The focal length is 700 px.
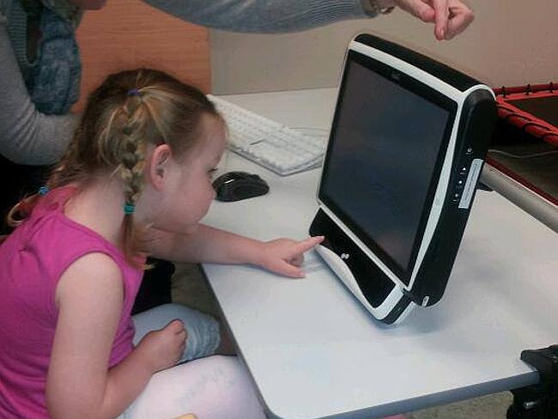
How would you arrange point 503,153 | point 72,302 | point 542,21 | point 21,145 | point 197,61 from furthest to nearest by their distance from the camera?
point 542,21 > point 197,61 > point 503,153 > point 21,145 > point 72,302

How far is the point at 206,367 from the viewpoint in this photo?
93 centimetres

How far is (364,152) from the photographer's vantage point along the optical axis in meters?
0.93

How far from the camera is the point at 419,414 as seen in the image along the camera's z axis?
167 centimetres

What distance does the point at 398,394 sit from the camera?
75cm

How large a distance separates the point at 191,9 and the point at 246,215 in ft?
1.27

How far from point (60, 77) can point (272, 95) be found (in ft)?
2.13

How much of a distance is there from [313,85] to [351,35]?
163 millimetres

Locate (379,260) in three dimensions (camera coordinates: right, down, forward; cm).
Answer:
(13, 6, 88)

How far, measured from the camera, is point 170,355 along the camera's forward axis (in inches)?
36.8

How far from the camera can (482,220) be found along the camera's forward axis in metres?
1.12

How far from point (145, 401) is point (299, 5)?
70cm

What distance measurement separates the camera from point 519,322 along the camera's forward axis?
88cm

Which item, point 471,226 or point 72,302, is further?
point 471,226

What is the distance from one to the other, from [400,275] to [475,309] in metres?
0.14

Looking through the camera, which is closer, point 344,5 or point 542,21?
point 344,5

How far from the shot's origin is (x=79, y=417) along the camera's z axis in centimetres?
79

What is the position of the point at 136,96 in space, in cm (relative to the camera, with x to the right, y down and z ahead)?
(-17, -13, 82)

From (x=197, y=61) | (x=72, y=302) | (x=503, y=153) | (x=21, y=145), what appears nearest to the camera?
(x=72, y=302)

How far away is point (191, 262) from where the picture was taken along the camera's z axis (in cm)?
101

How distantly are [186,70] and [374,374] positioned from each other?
3.43 feet

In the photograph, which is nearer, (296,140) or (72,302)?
(72,302)

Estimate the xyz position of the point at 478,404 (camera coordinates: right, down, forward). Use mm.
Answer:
(479, 469, 1690)
